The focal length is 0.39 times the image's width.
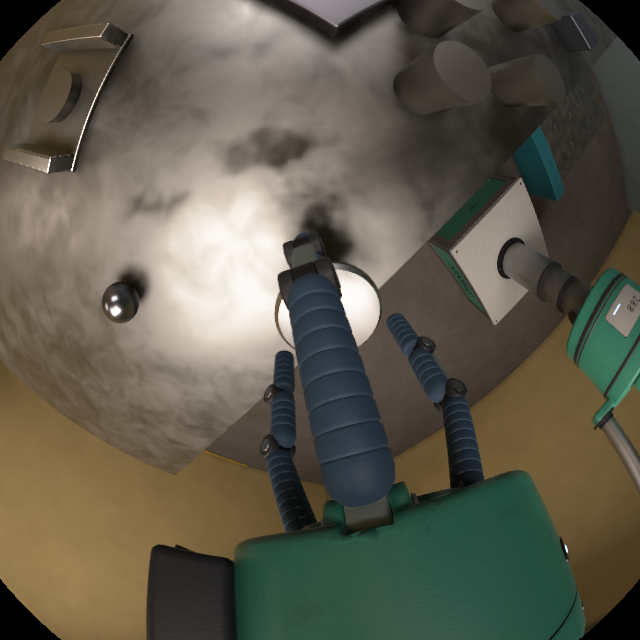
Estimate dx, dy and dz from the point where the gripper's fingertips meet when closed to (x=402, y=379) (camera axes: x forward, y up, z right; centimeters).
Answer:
(145.3, -41.5, 56.6)

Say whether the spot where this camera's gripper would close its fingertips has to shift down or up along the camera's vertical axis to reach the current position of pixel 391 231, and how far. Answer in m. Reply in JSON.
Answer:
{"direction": "up", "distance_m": 0.084}

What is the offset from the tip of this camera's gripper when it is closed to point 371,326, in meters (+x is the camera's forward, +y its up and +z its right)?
(0.010, -0.006, 0.031)

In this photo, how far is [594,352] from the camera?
0.365 metres

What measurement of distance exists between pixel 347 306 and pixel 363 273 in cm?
2.6

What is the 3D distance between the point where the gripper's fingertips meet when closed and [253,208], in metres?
0.120

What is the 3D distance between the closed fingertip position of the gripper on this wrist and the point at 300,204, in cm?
10.7

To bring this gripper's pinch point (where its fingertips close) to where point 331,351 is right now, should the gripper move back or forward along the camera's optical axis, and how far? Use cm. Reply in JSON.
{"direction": "back", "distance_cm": 12.1}

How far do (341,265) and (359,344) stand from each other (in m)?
0.067

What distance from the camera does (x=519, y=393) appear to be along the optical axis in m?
1.685

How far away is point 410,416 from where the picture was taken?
192.2cm

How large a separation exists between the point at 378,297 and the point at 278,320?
7.3 cm

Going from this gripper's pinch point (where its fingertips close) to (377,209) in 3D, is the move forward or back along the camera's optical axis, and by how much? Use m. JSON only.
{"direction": "forward", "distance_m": 0.035}

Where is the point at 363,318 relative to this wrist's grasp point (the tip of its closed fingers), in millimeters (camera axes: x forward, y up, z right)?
(5, 0, 24)

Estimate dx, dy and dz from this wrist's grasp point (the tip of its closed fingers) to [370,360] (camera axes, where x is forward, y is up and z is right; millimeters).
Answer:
(1313, -250, 302)

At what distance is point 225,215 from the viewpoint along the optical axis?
0.652ft

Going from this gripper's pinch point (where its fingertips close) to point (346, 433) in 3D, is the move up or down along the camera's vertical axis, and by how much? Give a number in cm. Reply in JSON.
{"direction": "down", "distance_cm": 2.3}

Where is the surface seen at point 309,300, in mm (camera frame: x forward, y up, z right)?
(65, 5, -3)

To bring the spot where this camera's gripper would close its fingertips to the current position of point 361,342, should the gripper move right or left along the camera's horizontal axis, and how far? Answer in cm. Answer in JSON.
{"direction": "right", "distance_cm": 2.5}

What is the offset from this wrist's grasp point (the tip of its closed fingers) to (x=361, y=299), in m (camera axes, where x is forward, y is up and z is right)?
(-0.004, 0.013, 0.021)
